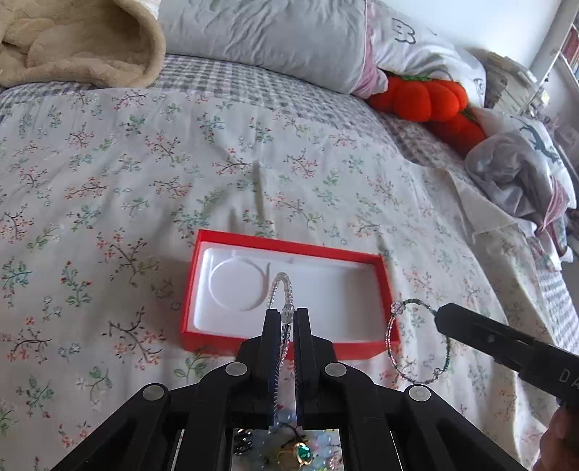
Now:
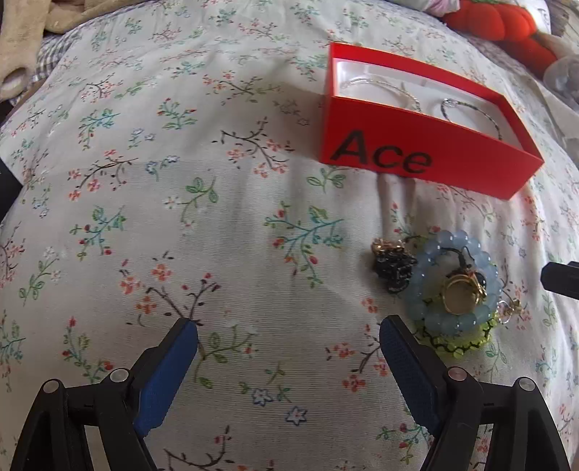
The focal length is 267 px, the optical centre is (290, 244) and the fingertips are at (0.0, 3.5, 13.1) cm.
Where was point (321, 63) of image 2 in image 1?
[204, 218]
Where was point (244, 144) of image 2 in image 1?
[126, 337]
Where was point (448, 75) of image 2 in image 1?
[319, 248]
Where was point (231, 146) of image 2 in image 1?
[117, 340]
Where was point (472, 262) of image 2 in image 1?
[306, 433]
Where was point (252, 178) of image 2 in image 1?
[134, 371]
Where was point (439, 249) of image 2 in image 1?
[278, 424]
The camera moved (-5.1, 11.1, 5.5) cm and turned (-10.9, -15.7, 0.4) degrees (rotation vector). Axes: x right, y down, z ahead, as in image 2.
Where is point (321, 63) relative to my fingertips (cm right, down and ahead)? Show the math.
Same point in image 1: (204, 218)
Lens distortion: too large to triangulate
Estimated depth ≈ 24.4 cm
Right of the camera ≈ 3.4 cm
Down from the camera ≈ -19.8 cm
Offset = (right, down, depth) - fingertips = (3.4, -19.8, 24.4) - (0.0, 3.5, 13.1) = (3.4, -23.3, 11.3) cm
Is that point where the fingertips would close? no
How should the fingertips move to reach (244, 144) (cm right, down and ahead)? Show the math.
Same point in image 1: (126, 337)
Lens distortion: too large to triangulate
Estimated depth ≈ 17.7 cm
Right of the camera ≈ -3.3 cm
Down from the camera ≈ -7.1 cm
Offset = (right, down, depth) - fingertips = (-3.3, -7.1, 17.7) - (0.0, 3.5, 13.1) = (-3.3, -10.6, 4.6) cm
Is that point where the fingertips would close? no
